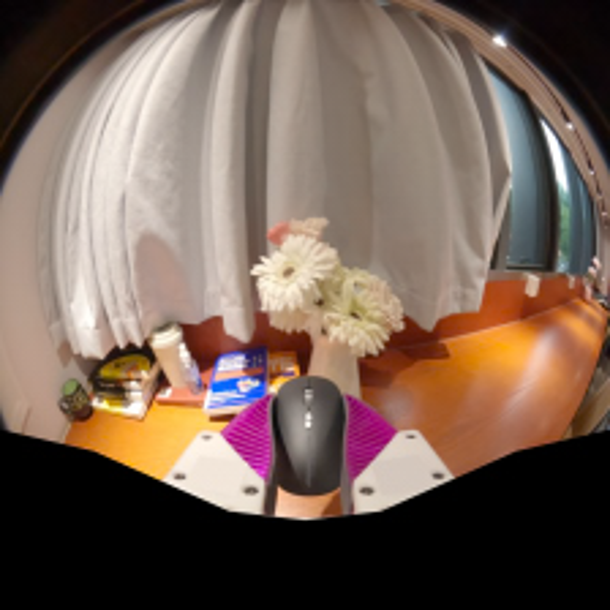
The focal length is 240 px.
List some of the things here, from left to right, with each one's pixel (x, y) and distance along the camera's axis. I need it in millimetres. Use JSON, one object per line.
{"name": "white bottle", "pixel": [164, 341], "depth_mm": 466}
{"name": "white bottle", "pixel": [191, 374], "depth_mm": 491}
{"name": "blue book", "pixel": [238, 379], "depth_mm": 526}
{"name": "pink flower", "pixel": [276, 235], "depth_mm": 369}
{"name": "white flower", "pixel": [281, 319], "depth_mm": 378}
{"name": "yellow snack package", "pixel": [284, 366], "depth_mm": 597}
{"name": "white flower", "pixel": [290, 279], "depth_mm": 322}
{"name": "white vase", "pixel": [333, 360], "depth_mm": 429}
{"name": "white flower", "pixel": [358, 322], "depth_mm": 332}
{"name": "white flower", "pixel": [379, 295], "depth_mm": 355}

